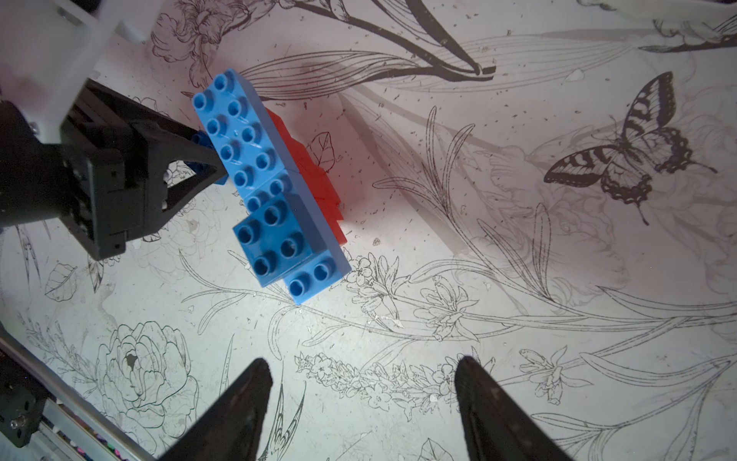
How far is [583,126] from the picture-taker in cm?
17.5

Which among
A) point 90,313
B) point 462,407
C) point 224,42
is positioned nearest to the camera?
point 462,407

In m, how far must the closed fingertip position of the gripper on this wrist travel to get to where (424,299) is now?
0.116

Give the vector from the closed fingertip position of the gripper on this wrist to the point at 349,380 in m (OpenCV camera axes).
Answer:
(-0.012, 0.070, 0.121)

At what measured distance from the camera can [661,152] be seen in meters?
0.166

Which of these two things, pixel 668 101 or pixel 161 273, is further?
pixel 161 273

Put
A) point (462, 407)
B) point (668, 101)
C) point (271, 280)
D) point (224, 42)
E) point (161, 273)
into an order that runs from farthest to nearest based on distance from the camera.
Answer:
point (161, 273) → point (224, 42) → point (668, 101) → point (271, 280) → point (462, 407)

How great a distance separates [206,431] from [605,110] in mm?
257

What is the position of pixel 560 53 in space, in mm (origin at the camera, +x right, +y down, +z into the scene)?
(136, -110, 177)

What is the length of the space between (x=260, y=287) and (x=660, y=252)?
0.295 metres

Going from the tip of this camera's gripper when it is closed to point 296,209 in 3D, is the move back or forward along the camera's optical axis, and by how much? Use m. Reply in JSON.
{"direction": "forward", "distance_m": 0.028}

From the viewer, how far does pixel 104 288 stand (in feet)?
0.903

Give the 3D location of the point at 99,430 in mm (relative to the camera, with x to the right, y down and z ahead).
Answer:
(-285, 207, 279)

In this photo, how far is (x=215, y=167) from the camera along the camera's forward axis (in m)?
0.212

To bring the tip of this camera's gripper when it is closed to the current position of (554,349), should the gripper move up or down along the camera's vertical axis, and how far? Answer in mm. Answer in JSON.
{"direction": "down", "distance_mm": 31}

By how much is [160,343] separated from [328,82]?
28.6 centimetres

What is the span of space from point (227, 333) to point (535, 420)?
26.0cm

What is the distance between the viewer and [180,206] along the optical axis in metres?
0.190

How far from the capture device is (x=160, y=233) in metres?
0.257

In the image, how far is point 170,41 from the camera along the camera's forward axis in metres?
0.249

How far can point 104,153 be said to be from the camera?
12.6 centimetres

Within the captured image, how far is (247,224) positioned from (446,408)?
194 mm

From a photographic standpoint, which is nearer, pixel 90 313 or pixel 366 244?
pixel 366 244

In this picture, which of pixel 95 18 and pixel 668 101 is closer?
pixel 95 18

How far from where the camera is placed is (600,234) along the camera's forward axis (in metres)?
0.174

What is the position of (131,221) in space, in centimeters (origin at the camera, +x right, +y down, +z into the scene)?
(-13.7, -0.2, 15.3)

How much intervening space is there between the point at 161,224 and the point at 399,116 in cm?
18.6
